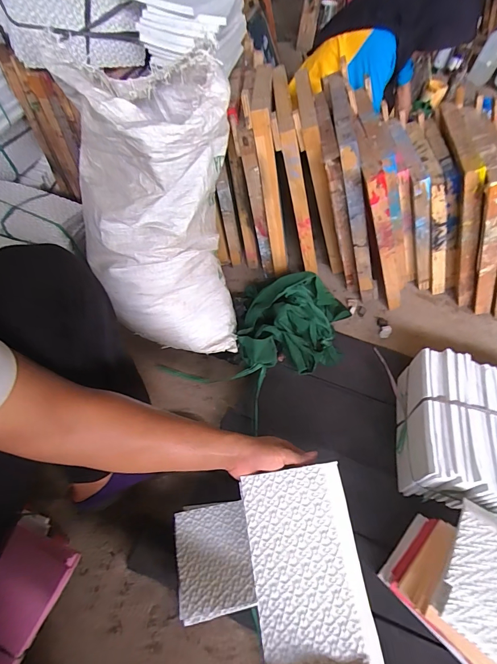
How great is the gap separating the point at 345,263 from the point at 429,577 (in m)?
0.746

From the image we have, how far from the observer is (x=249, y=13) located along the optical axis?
4.729 feet

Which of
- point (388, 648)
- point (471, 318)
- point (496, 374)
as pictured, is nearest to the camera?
point (388, 648)

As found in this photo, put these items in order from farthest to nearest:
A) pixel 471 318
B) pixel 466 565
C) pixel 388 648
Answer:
1. pixel 471 318
2. pixel 388 648
3. pixel 466 565

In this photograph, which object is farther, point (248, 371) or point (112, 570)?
point (248, 371)

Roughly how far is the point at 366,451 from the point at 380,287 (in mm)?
498

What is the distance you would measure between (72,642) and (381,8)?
5.133ft

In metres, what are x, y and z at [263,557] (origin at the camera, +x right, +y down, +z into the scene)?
(0.021, 0.320, 0.493)

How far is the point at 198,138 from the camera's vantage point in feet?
1.814

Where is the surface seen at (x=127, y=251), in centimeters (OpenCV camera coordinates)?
(-23.7, -15.7, 67.6)

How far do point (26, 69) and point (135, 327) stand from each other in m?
0.587

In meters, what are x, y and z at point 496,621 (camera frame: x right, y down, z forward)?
(0.365, 0.424, 0.508)

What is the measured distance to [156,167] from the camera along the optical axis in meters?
0.558

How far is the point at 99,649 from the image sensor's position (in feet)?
1.890

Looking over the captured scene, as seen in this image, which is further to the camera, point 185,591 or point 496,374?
point 496,374

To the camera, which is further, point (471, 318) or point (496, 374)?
point (471, 318)

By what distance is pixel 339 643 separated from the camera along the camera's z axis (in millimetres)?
444

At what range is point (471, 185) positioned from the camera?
792 mm

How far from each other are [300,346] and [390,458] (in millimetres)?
338

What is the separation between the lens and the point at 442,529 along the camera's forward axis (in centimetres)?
64.5

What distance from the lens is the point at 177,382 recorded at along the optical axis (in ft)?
2.896

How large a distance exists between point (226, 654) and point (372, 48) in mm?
1459

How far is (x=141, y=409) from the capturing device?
47.2 cm
